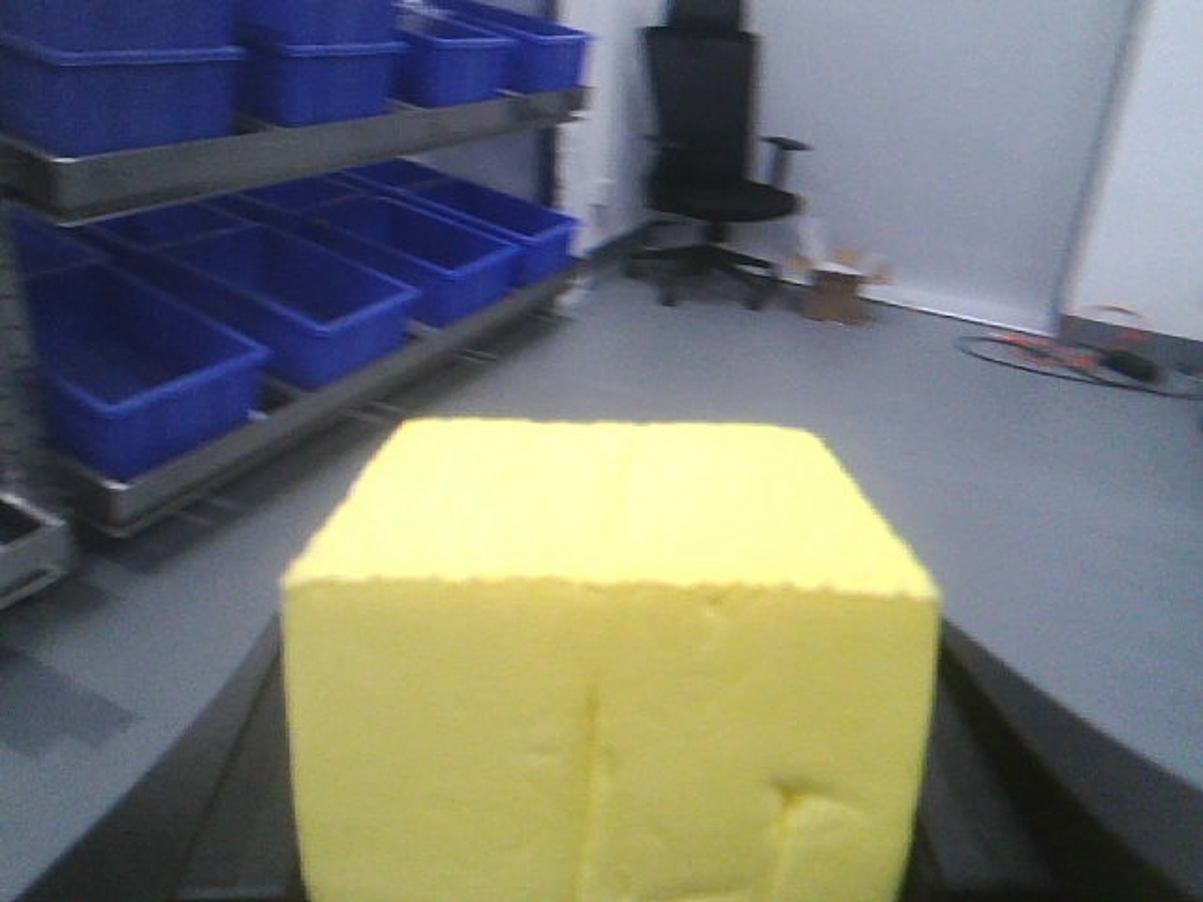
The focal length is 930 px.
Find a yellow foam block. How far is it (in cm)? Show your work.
Position in the image: (611, 658)
Edge pixels: (284, 659), (935, 659)
Size in the image = 935 - 284 = 651 px
Actual size ~ 5.5 cm
Distance = focal length * actual size / size in the image = 930 * 5.5 / 651 = 7.9 cm
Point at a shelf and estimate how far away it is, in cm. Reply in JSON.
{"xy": [284, 158], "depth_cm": 177.8}
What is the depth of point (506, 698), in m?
0.077
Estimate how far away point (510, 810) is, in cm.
8.0
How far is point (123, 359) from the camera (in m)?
2.041
